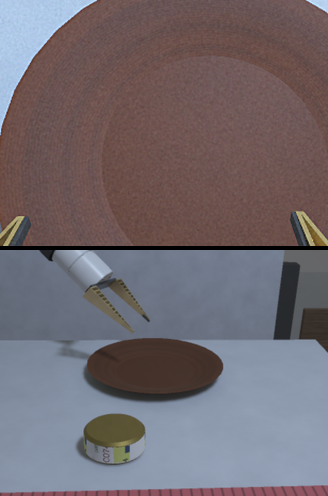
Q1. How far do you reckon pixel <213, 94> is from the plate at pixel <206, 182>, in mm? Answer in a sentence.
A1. The distance separating pixel <213, 94> and the plate at pixel <206, 182> is roughly 59 mm.

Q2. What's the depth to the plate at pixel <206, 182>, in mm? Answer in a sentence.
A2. The plate at pixel <206, 182> lies at roughly 216 mm from the camera.

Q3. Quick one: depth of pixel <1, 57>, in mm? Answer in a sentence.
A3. Pixel <1, 57> is at a depth of 235 mm.

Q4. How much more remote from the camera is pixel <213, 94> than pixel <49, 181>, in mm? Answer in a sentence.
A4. Relative to pixel <49, 181>, pixel <213, 94> is further back by 34 mm.

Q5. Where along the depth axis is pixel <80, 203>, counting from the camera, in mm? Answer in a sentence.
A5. The camera is separated from pixel <80, 203> by 202 mm.

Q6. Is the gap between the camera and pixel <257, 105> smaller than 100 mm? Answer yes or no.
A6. no

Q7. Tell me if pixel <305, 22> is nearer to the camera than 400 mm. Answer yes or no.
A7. yes

